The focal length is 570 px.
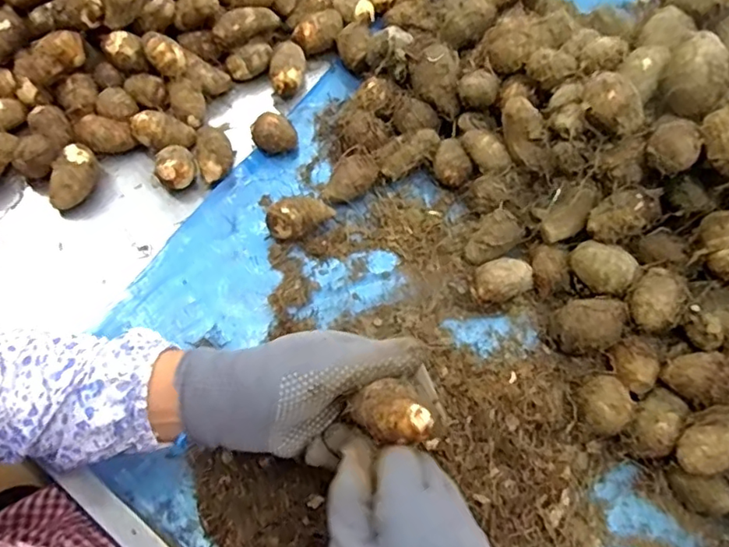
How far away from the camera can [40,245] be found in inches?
19.31

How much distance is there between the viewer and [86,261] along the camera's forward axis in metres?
0.483

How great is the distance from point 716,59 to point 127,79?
49.2 centimetres

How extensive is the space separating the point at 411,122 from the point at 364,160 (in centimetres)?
6.3

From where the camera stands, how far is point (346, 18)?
1.967ft

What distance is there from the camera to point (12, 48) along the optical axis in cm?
52.1

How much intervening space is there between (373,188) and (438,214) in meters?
0.065

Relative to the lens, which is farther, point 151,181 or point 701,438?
point 151,181

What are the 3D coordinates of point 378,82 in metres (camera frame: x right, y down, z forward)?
(0.012, -0.181, 0.539)

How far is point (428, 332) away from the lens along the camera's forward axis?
45.3 centimetres

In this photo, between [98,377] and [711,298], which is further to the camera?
[711,298]

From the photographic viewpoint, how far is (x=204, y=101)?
0.537m

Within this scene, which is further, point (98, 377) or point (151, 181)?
point (151, 181)

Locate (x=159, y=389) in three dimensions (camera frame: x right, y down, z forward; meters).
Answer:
(-0.119, 0.067, 0.321)

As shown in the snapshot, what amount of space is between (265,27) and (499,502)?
0.484 metres

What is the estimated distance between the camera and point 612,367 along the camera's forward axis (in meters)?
0.436

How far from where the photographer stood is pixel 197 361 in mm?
321

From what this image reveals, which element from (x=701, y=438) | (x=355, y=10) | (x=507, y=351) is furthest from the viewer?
(x=355, y=10)

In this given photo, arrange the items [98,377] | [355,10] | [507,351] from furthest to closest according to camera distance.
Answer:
[355,10]
[507,351]
[98,377]

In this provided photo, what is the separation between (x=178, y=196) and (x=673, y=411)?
1.443ft

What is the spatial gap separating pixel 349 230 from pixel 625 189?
0.221 meters

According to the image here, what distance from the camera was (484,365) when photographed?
1.509 ft

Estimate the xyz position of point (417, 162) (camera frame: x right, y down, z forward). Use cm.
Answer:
(4.7, -10.1, 51.8)
